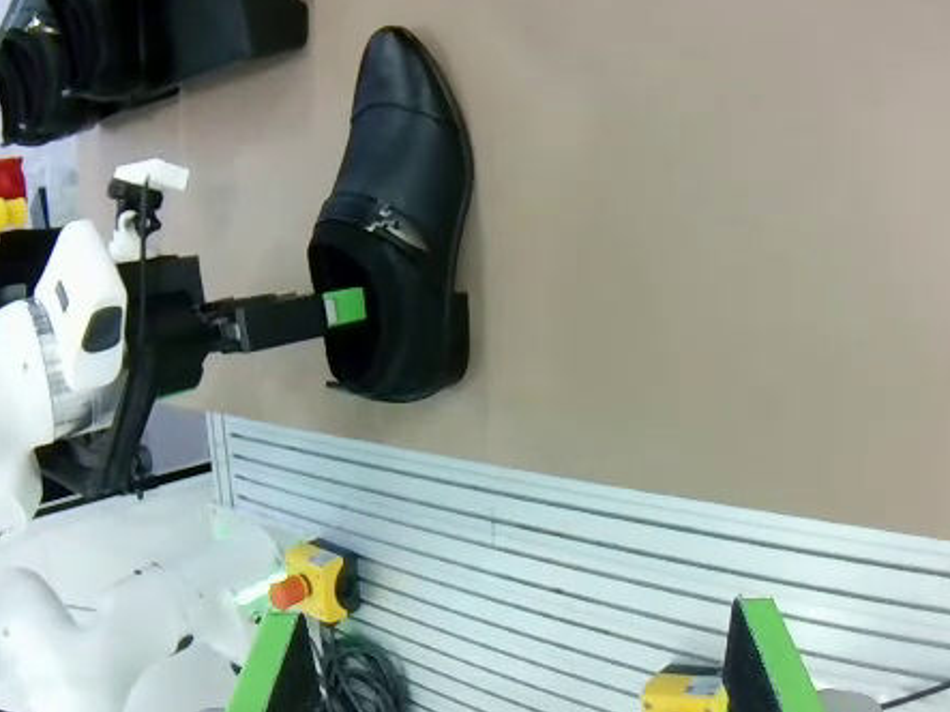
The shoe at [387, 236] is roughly 0.10m across.
